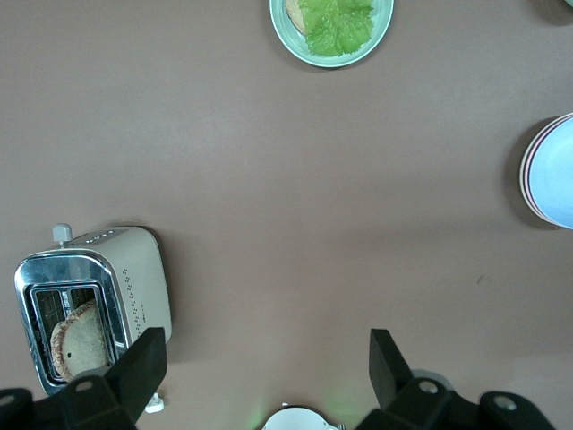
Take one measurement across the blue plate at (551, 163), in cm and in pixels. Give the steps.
True size ~ 14.8 cm
Edge pixels: (551, 132), (551, 219)
Size in the image = 219 - 132 = 87 px
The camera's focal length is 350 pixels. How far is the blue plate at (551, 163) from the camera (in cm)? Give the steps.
Depth = focal length * true size / size in the image = 350 * 14.8 / 87 = 59.5 cm
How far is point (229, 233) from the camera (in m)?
0.658
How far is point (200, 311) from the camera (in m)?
0.692
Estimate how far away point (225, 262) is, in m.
0.671
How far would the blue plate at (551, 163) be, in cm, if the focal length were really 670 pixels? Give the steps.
Depth = focal length * true size / size in the image = 670 * 14.8 / 87 = 114.0 cm
